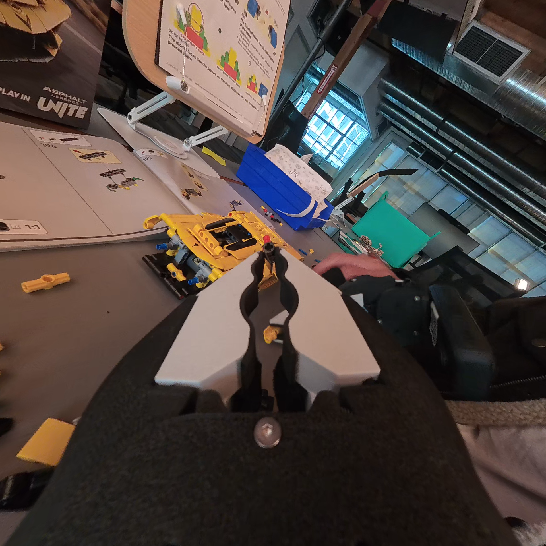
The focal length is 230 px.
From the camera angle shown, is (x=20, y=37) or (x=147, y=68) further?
(x=147, y=68)

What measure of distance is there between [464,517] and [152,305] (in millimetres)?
217

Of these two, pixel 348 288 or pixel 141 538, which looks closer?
pixel 141 538

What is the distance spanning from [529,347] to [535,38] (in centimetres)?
466.6

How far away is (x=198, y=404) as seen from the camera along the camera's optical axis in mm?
59

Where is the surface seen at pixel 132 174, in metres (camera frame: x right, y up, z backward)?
(-0.189, 0.133, -0.308)

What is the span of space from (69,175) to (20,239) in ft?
0.389

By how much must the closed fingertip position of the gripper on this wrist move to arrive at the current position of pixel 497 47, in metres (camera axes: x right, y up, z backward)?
(2.353, 2.354, -2.251)

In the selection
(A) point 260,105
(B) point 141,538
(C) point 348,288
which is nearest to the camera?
(B) point 141,538

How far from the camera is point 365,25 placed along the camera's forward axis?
3.439 metres

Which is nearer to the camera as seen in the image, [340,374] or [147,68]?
[340,374]

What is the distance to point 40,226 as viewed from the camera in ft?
0.616

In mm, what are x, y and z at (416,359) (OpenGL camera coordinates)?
(149, -90, -238)

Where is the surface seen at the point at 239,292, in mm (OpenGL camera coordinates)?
(-14, -8, -96)

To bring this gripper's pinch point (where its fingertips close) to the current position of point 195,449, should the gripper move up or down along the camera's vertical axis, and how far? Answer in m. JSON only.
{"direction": "down", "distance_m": 0.051}

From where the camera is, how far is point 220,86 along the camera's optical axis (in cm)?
41.7

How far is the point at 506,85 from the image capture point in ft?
8.149

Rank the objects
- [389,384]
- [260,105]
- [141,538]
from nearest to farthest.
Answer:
1. [141,538]
2. [389,384]
3. [260,105]

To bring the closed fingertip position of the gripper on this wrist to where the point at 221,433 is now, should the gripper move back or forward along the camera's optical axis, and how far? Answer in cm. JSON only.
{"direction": "back", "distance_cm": 10.3}

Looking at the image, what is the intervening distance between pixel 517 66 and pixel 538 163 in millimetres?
2416

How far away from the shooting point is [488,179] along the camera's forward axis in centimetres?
464.3

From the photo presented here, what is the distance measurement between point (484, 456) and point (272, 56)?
0.758 metres

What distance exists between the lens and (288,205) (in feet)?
2.149

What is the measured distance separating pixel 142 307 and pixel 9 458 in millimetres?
107

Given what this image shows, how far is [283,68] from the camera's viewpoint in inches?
181.47

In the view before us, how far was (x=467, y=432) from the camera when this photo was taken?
11.20 inches

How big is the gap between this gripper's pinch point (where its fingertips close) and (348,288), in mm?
110
